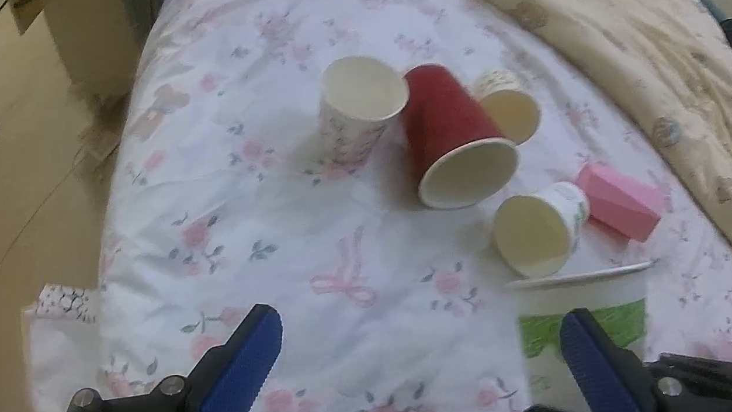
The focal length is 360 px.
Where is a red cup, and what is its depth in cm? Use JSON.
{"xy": [455, 145], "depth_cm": 25.8}
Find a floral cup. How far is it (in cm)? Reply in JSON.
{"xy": [359, 110], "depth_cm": 25.2}
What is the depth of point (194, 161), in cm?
24.3
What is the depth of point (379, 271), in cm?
26.9
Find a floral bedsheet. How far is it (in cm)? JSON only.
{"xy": [301, 215], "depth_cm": 26.8}
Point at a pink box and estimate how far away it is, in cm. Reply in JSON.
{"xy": [622, 210], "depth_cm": 34.0}
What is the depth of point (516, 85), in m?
0.338
